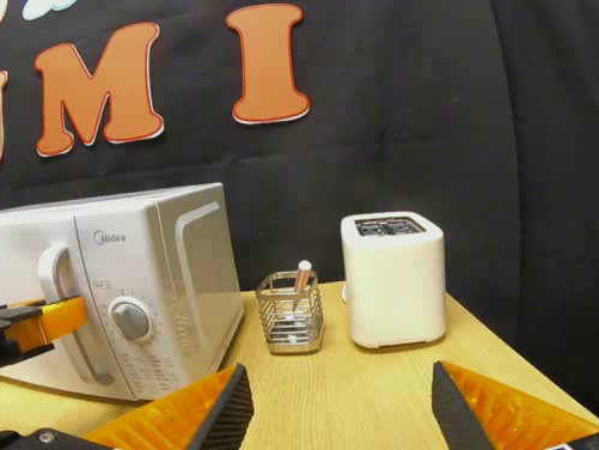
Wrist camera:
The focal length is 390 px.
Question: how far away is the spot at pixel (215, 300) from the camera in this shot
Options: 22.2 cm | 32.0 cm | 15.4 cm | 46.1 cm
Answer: 46.1 cm

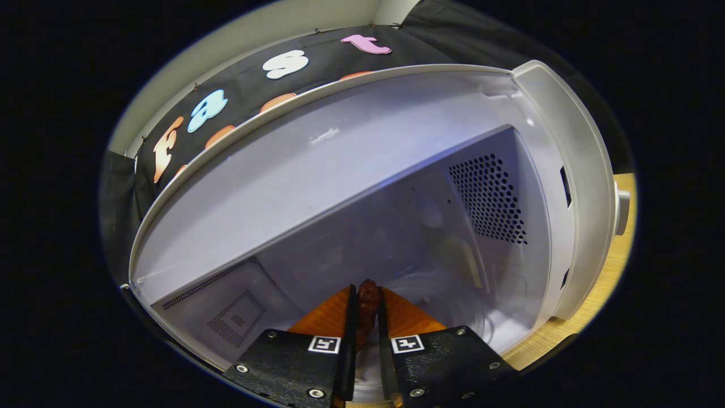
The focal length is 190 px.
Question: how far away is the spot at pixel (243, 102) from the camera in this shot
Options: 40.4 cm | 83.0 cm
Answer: 40.4 cm

